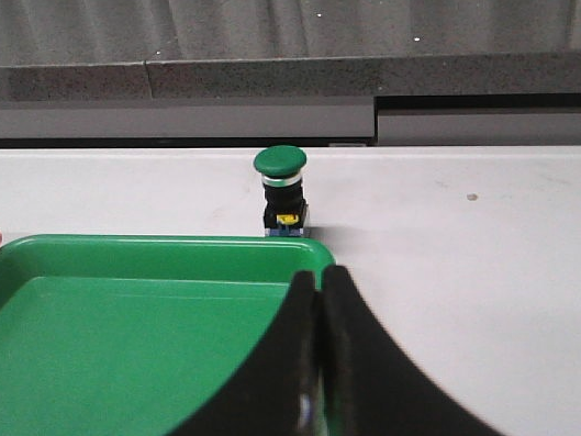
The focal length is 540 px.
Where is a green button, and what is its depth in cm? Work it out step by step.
Pixel: (280, 160)
Endpoints: (254, 161), (305, 161)
Size in the image = 305 - 254 = 51 px
Physical size ≈ 3.7 cm
Depth = focal length × physical size / size in the image = 540 × 3.7 / 51 = 39.2 cm
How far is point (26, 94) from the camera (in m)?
0.569
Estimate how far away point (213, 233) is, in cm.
44.6
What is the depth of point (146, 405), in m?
0.303
